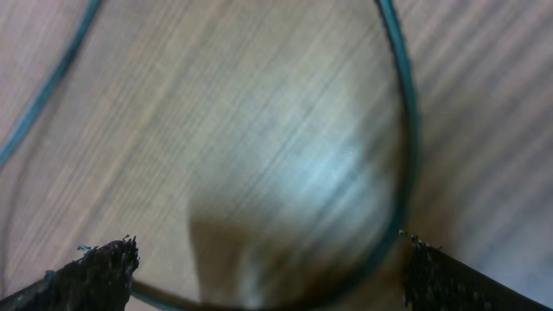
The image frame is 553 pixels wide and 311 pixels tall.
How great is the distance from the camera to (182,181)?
0.418ft

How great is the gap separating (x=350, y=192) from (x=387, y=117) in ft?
0.098

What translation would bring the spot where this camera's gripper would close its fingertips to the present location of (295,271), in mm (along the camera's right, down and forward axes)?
(8, 11, 15)

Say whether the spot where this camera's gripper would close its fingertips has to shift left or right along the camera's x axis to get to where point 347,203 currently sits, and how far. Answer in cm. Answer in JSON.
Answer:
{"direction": "right", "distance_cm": 2.7}

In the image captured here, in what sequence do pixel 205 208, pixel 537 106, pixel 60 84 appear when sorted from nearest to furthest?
pixel 537 106, pixel 205 208, pixel 60 84

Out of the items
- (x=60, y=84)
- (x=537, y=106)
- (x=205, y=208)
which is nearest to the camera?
(x=537, y=106)

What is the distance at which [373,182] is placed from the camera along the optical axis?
10.0 centimetres

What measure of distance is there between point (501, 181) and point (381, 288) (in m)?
0.053

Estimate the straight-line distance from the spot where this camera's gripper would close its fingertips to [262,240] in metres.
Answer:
0.020

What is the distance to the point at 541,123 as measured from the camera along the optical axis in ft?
0.277

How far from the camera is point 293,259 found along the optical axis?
0.360 ft

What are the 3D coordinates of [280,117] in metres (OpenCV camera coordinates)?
(0.003, -0.015, 0.112)

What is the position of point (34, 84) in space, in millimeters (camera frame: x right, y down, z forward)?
(-141, -41, 163)

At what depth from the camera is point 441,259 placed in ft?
0.258

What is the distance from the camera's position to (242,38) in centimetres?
11.9

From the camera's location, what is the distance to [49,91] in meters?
0.159

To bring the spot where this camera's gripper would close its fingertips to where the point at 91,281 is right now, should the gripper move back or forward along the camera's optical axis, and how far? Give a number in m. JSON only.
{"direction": "back", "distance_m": 0.023}

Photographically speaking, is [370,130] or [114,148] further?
[114,148]

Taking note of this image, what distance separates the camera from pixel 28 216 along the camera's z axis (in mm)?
163

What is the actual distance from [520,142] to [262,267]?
0.099 m

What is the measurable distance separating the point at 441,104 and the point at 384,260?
57mm

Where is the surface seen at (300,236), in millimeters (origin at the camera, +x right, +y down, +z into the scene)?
(10, 32, 109)

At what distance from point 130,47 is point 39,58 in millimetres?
70

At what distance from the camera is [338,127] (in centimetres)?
10.5

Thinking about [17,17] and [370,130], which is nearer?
[370,130]
